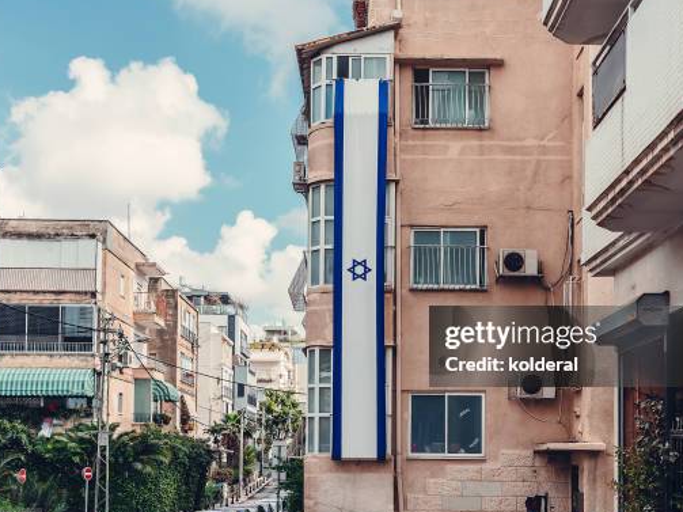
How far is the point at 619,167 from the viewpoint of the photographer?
449 inches

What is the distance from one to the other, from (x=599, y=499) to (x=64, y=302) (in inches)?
1352

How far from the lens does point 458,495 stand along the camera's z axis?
74.6 ft

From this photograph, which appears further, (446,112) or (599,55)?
(446,112)

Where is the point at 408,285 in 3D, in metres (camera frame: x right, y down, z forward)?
(1.17, 0.52, 23.19)

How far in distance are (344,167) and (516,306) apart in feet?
12.6

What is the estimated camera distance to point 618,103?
11.9 m

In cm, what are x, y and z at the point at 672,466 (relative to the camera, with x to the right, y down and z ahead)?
(322, 205, 1283)

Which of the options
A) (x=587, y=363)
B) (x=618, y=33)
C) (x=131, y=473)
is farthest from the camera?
(x=131, y=473)

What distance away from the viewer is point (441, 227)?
23295mm

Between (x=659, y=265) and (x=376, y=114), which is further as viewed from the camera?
(x=376, y=114)

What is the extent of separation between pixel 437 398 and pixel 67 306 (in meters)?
30.3

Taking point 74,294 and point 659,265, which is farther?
point 74,294

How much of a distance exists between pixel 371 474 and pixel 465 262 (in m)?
4.04

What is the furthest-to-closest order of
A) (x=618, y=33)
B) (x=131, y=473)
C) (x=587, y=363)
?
(x=131, y=473), (x=587, y=363), (x=618, y=33)

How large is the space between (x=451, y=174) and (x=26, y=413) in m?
31.2

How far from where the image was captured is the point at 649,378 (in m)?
15.1

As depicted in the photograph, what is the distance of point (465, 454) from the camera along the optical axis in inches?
901

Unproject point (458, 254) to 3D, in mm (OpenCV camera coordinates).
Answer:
(2060, -24, 23309)

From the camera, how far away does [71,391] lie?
49.4m

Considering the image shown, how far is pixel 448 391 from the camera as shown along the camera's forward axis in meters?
23.0

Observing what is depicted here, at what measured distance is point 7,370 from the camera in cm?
5033

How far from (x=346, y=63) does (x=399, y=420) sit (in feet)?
21.0
